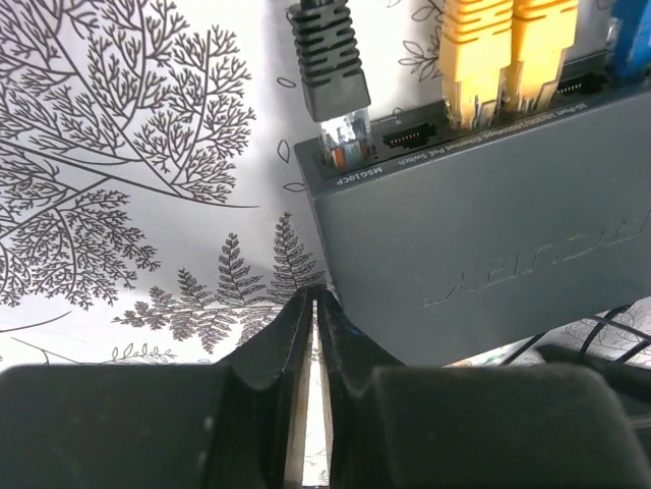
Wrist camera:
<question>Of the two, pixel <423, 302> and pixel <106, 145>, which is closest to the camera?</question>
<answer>pixel <106, 145></answer>
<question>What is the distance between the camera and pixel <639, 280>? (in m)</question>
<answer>0.137 m</answer>
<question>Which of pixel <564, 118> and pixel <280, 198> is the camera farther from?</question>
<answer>pixel <280, 198></answer>
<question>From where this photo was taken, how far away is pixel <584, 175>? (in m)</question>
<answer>0.101 m</answer>
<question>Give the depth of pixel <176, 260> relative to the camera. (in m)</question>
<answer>0.125 m</answer>
